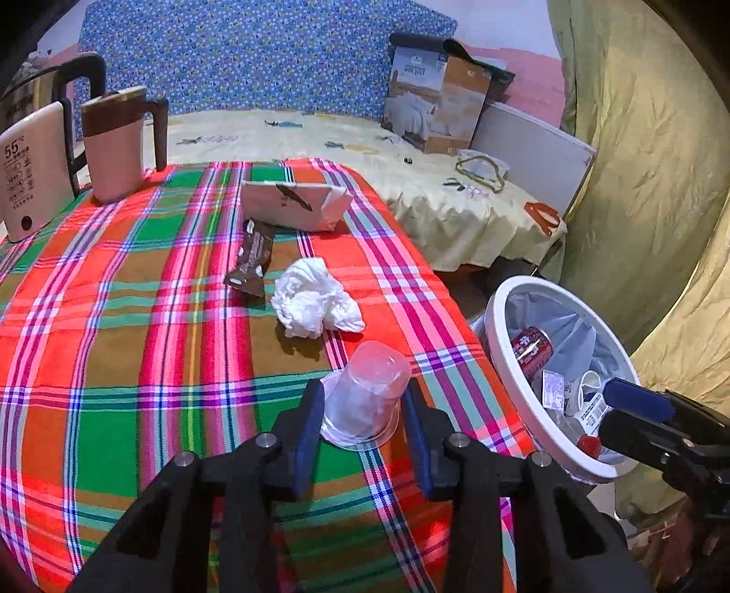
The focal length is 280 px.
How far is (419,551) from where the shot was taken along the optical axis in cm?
8.8

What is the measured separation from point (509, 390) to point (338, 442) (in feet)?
0.404

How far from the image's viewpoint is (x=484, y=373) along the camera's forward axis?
0.167 metres

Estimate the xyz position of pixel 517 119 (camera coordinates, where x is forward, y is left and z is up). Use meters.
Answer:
(0.884, -0.697, 0.868)

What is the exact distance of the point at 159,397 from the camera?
108mm

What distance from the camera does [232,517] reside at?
0.152 ft

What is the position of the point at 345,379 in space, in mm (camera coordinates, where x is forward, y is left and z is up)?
(106, 6, -25)

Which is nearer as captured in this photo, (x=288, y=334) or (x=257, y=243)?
(x=288, y=334)

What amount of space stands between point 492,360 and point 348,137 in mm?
1009

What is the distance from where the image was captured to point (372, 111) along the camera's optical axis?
119.4cm

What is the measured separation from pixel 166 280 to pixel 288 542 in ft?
0.562

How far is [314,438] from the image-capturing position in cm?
8.9

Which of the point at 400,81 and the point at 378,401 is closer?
the point at 378,401

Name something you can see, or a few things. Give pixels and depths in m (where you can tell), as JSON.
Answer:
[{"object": "plaid tablecloth", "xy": [137, 319], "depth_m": 0.131}, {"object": "brown snack wrapper", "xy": [253, 260], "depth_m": 0.176}, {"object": "yellow curtain", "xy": [648, 183]}, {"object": "crumpled white tissue", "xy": [315, 301], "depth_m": 0.138}, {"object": "bed", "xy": [411, 174], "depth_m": 0.672}, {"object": "clear plastic cup", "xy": [370, 383]}]

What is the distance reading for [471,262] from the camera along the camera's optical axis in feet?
2.441

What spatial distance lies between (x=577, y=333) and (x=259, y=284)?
36.5cm

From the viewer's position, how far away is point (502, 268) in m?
1.006

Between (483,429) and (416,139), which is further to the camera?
(416,139)
